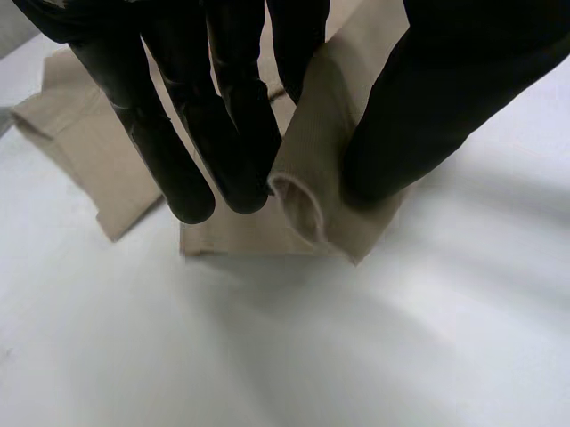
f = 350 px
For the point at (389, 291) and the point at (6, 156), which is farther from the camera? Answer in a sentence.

Between the point at (389, 291) and the point at (6, 156), the one lying at greater depth is the point at (6, 156).

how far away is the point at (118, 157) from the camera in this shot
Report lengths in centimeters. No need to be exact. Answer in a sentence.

The distance between the lens and the point at (118, 157) is 34 centimeters.

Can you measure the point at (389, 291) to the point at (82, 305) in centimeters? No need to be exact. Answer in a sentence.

The direct distance between the point at (389, 291) and the point at (82, 305) works out to 21 centimeters.

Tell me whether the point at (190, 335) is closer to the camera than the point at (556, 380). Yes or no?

No

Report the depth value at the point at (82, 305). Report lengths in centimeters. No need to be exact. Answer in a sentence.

Seen from the camera, the point at (82, 305) lies at a depth of 25 centimeters.

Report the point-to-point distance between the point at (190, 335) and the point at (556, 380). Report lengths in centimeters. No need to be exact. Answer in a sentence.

Between the point at (190, 335) and the point at (556, 380), the distance is 20 centimeters.

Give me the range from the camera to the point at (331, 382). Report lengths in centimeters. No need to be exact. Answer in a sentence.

From the lens, the point at (331, 382) is about 19 centimeters away.

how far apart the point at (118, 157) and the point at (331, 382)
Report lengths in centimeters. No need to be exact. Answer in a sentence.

Between the point at (118, 157) and the point at (331, 382), the distance is 28 centimeters.

